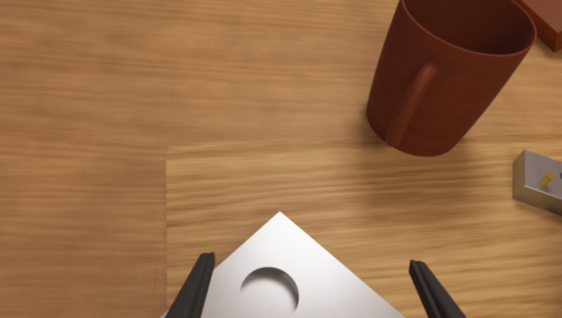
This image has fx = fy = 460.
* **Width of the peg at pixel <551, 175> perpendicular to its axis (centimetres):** 0.6
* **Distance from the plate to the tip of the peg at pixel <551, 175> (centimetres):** 1.0
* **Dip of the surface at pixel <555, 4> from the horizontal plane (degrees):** 32
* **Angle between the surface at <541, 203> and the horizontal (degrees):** 90
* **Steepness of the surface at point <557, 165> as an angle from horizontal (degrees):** 0
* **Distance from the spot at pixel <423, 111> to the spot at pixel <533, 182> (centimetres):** 10.4
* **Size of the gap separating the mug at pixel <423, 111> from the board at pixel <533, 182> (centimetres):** 4.6
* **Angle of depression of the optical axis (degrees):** 50
